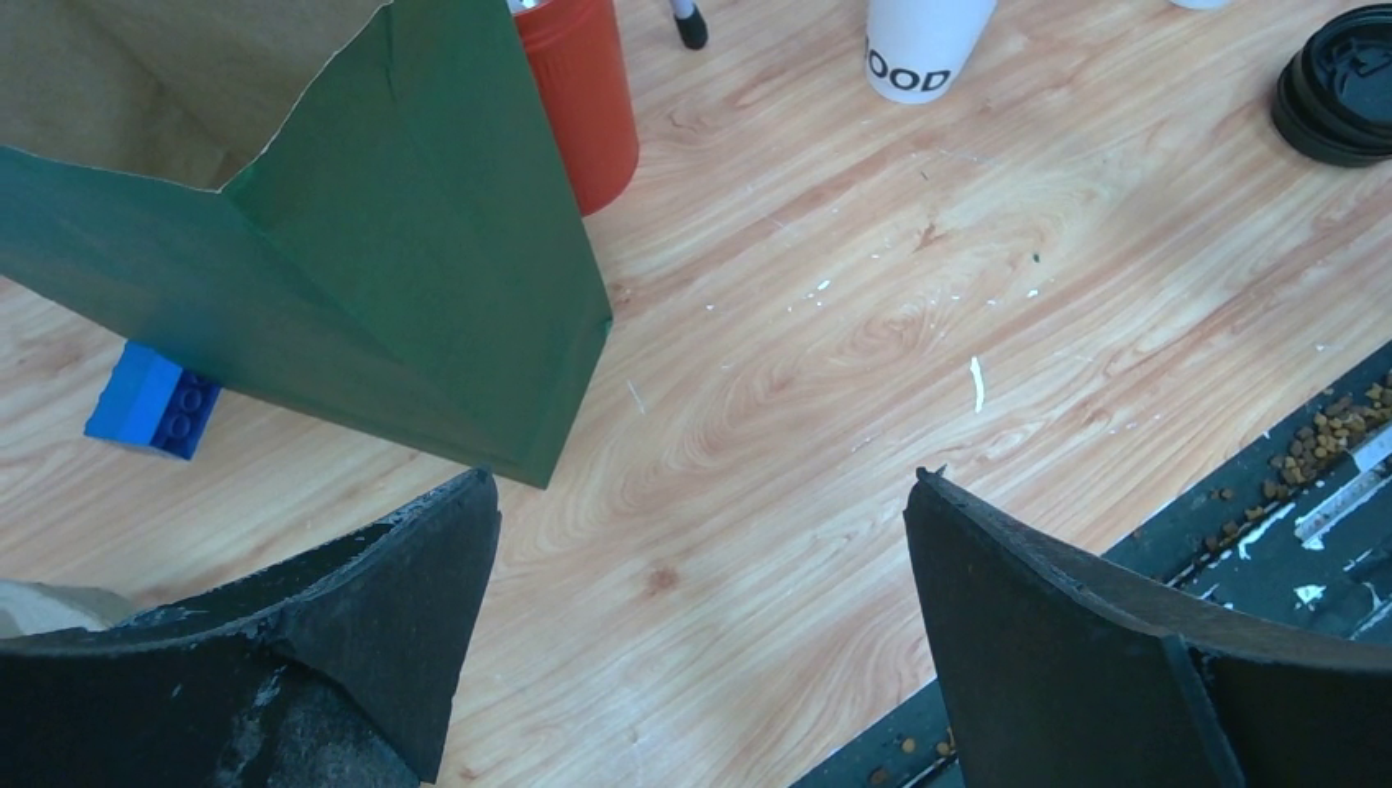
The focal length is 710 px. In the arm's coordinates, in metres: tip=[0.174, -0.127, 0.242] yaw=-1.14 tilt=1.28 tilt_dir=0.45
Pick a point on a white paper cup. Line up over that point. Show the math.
White paper cup: at (924, 58)
Going straight down, the gripper lands at: (724, 606)
Gap right in the image ≈ 0.128 m
Gap up in the image ≈ 0.332 m
Image right, in the arm's axes = (cos(yaw), sin(yaw)) = (cos(-1.14), sin(-1.14)) = (0.418, -0.909)
Image up, in the arm's axes = (-sin(yaw), cos(yaw)) = (0.909, 0.418)
Move = gap right × image right + gap up × image up = 0.128 × (0.418, -0.909) + 0.332 × (0.909, 0.418) = (0.355, 0.022) m
New position = tip + move = (0.174, -0.127) + (0.355, 0.022) = (0.529, -0.105) m
Distance to move = √(0.355² + 0.022²) = 0.356 m
Lined up to begin with (within 0.02 m)? 0.356 ≥ 0.02, so no
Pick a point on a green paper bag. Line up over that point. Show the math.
Green paper bag: at (288, 201)
Going straight down, the gripper lands at: (724, 606)
Gap right in the image ≈ -0.091 m
Gap up in the image ≈ 0.058 m
Image right, in the arm's axes = (cos(yaw), sin(yaw)) = (cos(-1.14), sin(-1.14)) = (0.418, -0.909)
Image up, in the arm's axes = (-sin(yaw), cos(yaw)) = (0.909, 0.418)
Move = gap right × image right + gap up × image up = -0.091 × (0.418, -0.909) + 0.058 × (0.909, 0.418) = (0.015, 0.107) m
New position = tip + move = (0.174, -0.127) + (0.015, 0.107) = (0.189, -0.020) m
Distance to move = √(0.015² + 0.107²) = 0.108 m
Lined up to begin with (within 0.02 m)? 0.108 ≥ 0.02, so no
